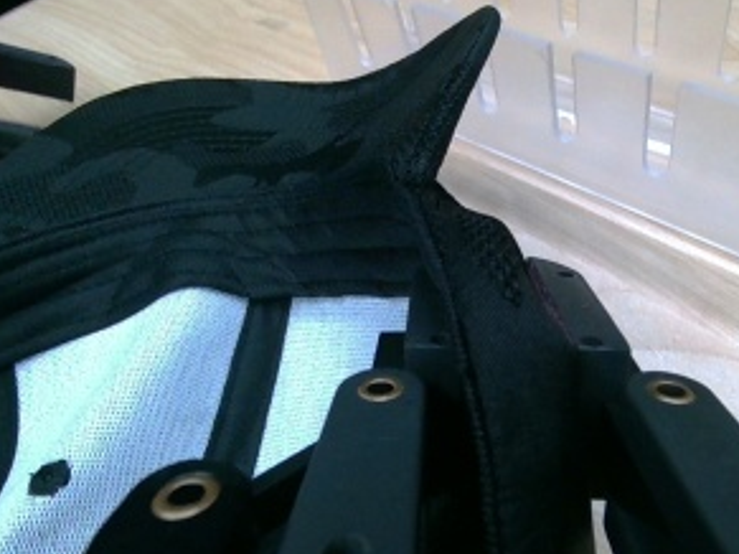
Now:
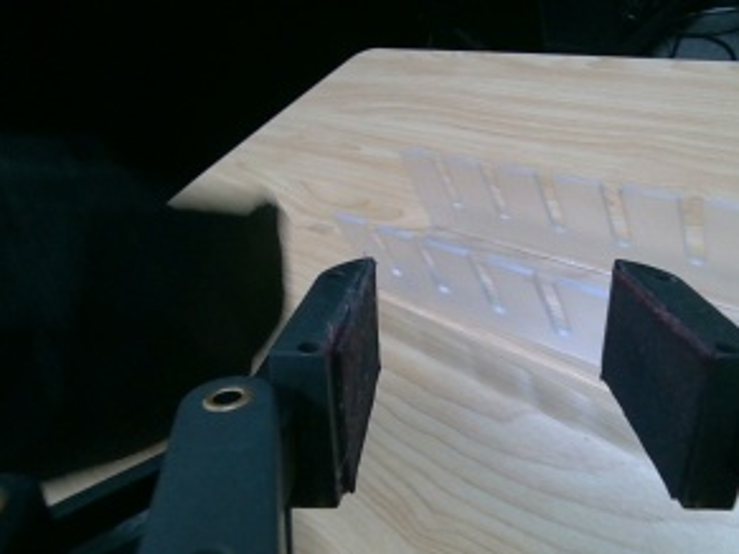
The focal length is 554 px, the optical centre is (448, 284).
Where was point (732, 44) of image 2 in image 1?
out of view
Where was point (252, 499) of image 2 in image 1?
on the gripper
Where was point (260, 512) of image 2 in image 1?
on the gripper
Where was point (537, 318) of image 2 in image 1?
[536, 116]
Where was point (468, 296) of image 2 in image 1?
hidden
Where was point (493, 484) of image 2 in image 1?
hidden
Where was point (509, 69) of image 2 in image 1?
out of view
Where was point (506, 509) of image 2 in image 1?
hidden
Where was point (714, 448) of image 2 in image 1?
on the gripper
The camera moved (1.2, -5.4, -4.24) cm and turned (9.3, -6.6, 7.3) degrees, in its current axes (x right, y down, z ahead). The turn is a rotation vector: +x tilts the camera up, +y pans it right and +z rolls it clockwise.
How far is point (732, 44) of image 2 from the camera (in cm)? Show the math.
Same point in image 1: out of view, so can't triangulate
Depth by eye ≈ 158.0 cm
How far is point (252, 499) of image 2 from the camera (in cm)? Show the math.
Same point in image 1: it moves with the camera, so can't triangulate
Depth by eye ≈ 5.4 cm
